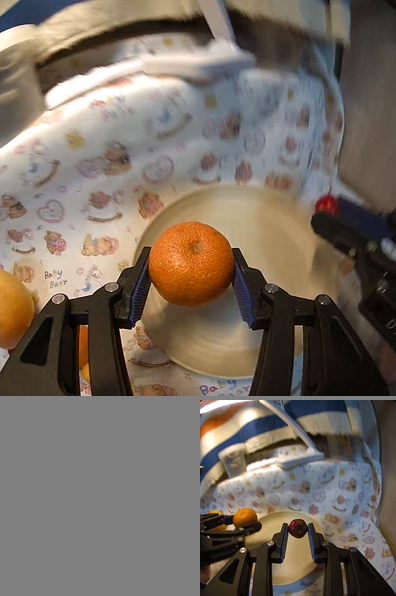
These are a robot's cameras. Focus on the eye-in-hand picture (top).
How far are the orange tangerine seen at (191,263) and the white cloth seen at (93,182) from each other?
Approximately 5 inches.
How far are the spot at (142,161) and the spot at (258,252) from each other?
Approximately 6 inches.
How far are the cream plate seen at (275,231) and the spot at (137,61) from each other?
Approximately 10 inches.
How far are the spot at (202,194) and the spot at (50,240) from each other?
Approximately 8 inches.
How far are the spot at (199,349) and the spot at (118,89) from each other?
Approximately 9 inches.
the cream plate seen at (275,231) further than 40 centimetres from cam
No.
